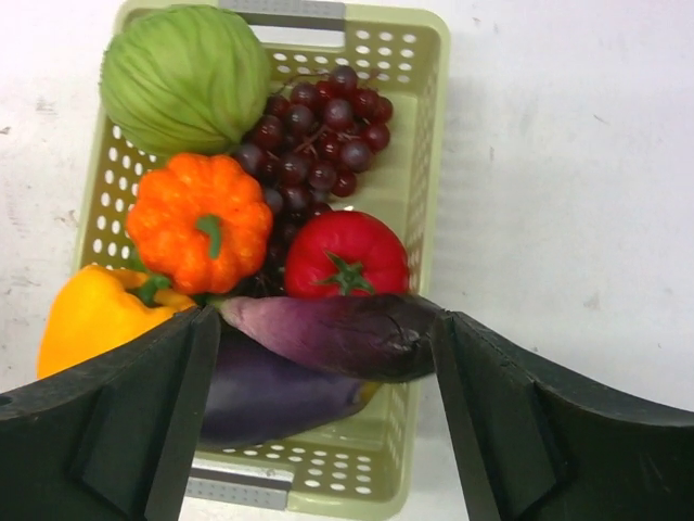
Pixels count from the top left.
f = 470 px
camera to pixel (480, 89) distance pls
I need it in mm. 364 millimeters
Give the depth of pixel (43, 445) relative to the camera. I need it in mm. 60 millimeters
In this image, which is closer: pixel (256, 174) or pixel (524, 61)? pixel (256, 174)
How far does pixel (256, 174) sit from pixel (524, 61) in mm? 227 millimeters
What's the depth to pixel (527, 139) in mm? 359 millimeters
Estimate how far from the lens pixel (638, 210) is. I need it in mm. 350 millimeters
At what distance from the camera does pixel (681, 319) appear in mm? 341 millimeters
